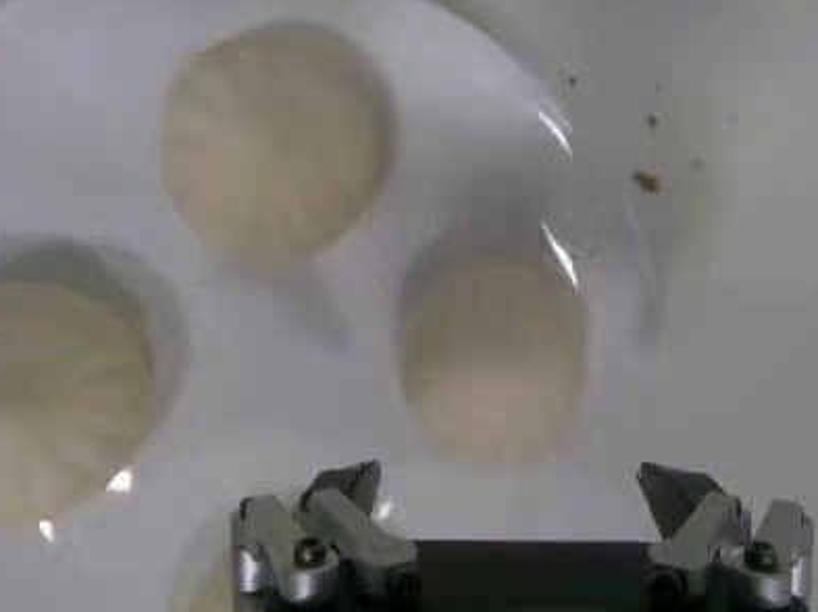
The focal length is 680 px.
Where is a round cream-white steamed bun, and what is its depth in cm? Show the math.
Location: (275, 121)
Edges: (165, 188), (383, 101)
Size in pixels = sqrt((383 - 165)^2 + (188 - 101)^2) = 235 px
Real size ≈ 8.7 cm
Depth = focal length * real size / size in pixels = 680 * 8.7 / 235 = 25.2 cm
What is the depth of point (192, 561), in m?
0.26
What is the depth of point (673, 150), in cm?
30.9
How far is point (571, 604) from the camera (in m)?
0.15
